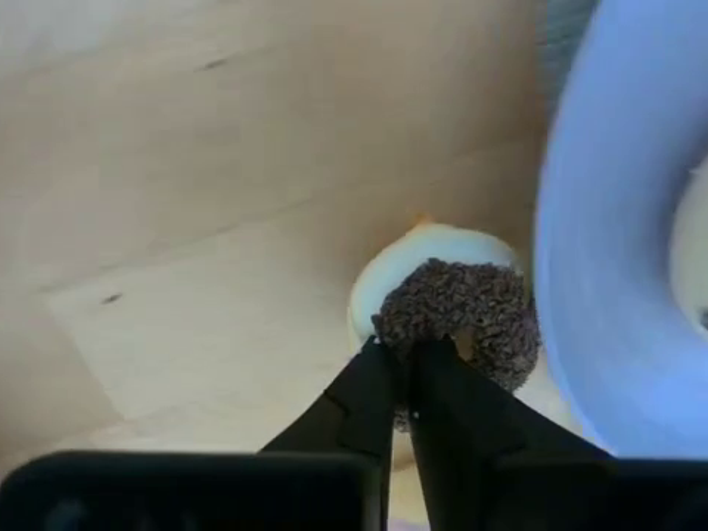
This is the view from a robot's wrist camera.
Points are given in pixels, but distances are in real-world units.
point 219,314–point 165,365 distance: 0.9 inches
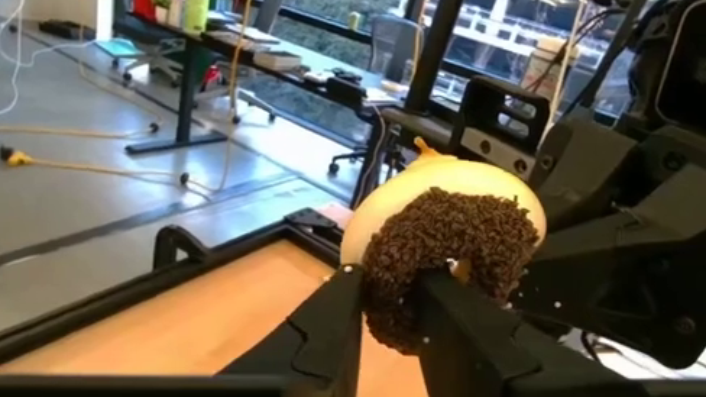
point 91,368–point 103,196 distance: 90.5 inches
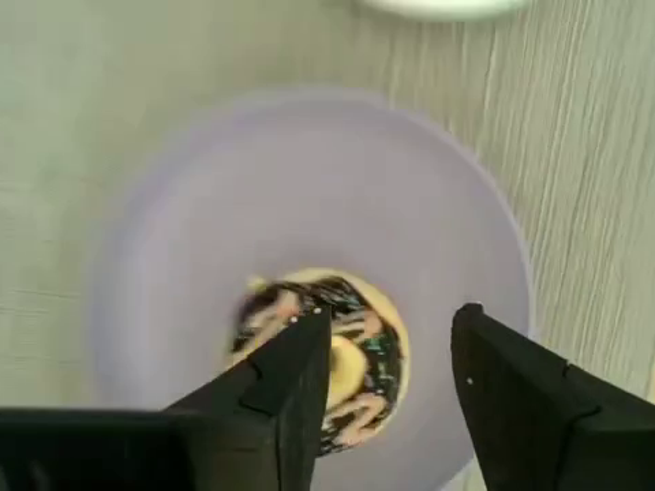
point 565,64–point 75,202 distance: 9.9 inches
